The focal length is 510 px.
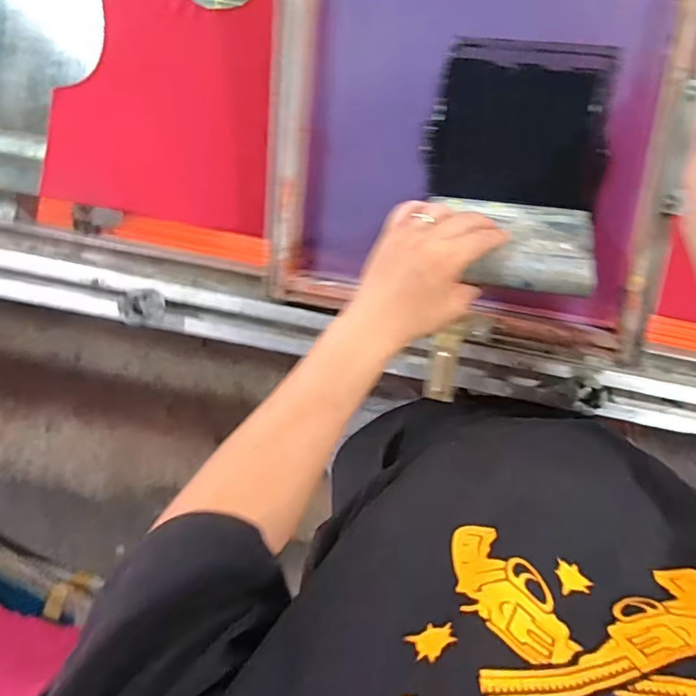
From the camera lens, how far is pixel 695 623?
25.8cm

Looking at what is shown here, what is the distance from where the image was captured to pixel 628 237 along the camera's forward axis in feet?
1.489

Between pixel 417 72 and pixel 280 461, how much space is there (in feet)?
1.324

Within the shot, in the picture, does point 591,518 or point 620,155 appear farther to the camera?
point 620,155

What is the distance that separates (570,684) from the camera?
0.782ft

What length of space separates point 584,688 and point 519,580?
0.185ft

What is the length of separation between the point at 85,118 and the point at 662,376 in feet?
2.402

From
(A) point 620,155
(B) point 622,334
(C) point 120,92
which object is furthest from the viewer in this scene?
(C) point 120,92

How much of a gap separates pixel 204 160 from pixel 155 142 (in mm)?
65

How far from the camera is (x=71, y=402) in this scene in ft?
5.250

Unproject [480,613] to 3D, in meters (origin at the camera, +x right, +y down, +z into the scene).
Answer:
(0.068, 0.126, 0.267)

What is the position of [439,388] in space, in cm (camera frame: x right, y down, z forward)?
(10.2, 3.9, 55.0)

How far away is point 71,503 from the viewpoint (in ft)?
5.449

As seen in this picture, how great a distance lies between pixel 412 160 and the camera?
1.750ft

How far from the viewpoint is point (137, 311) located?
0.601m

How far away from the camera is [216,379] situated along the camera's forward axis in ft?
5.011

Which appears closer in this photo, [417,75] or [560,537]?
[560,537]

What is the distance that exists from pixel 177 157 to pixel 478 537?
1.738 feet

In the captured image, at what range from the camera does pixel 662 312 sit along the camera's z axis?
560mm

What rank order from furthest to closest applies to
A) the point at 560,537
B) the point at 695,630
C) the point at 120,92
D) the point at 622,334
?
1. the point at 120,92
2. the point at 622,334
3. the point at 560,537
4. the point at 695,630

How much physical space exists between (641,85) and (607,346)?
25.3cm

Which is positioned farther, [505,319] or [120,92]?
[120,92]

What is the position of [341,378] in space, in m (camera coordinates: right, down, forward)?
(-0.001, 0.019, 0.397)
